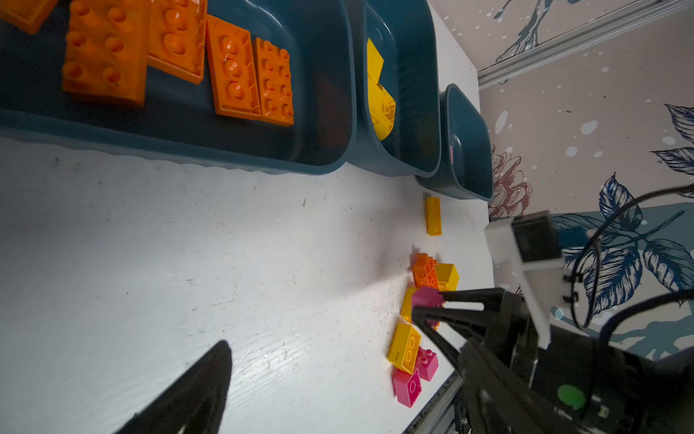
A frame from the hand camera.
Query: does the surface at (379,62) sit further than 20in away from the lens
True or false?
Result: false
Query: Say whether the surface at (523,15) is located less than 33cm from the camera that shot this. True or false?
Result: false
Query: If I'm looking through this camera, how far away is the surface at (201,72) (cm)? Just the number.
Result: 16.8
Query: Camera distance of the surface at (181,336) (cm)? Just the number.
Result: 16.0
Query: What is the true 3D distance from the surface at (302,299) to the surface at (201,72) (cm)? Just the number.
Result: 18.8
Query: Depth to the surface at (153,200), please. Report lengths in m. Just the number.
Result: 0.155
